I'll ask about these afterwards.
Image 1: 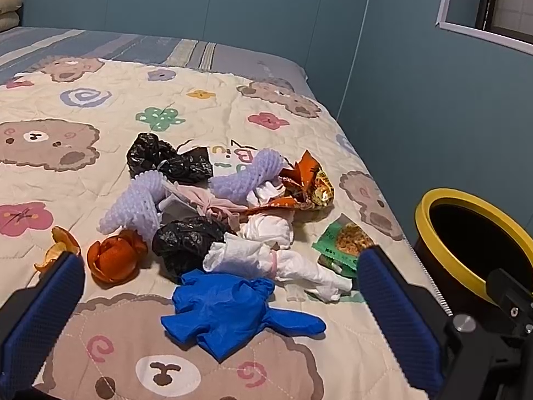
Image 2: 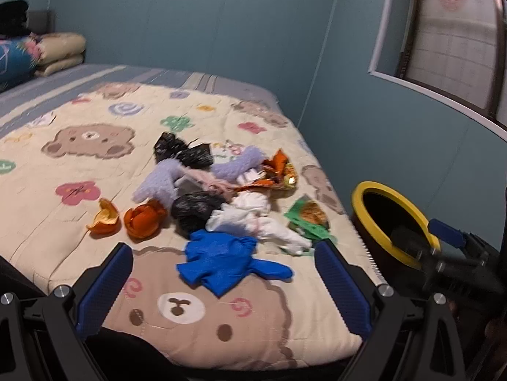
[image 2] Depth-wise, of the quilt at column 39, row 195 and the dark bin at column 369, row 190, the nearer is the quilt.
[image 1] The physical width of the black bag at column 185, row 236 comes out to 48 mm.
